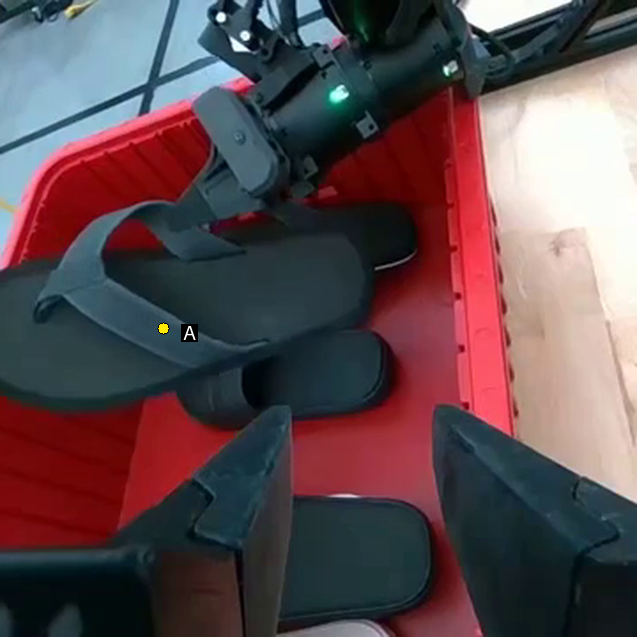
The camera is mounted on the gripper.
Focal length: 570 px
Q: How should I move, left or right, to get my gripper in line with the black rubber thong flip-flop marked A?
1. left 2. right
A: 1
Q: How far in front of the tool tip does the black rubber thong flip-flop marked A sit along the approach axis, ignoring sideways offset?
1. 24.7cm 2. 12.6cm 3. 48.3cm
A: 1
